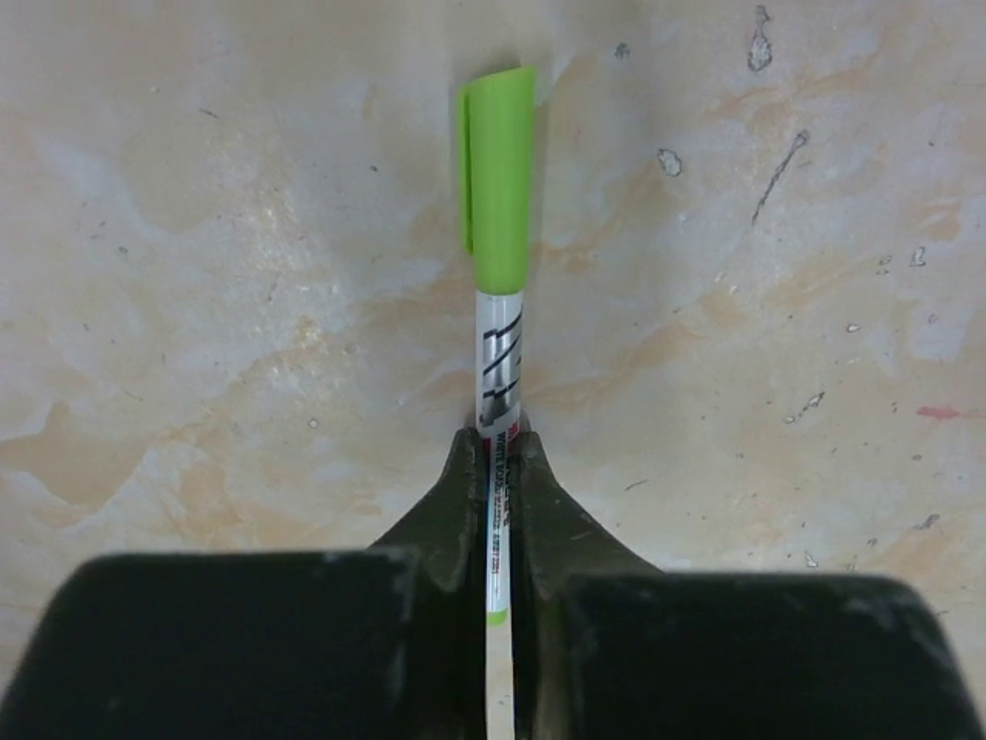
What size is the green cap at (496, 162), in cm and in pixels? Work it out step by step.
Physical size ≈ 4.1 cm
Edges: (496, 74), (496, 293)
Size in pixels = 293 - 74 = 219 px
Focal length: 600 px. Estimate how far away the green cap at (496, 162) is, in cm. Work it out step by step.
Depth = focal length · physical size / size in pixels = 600 · 4.1 / 219 = 11.2 cm
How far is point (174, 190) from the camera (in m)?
0.12
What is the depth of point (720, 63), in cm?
11.1
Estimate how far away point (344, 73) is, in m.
0.11
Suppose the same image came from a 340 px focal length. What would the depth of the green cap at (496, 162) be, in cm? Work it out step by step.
Depth = focal length · physical size / size in pixels = 340 · 4.1 / 219 = 6.4 cm
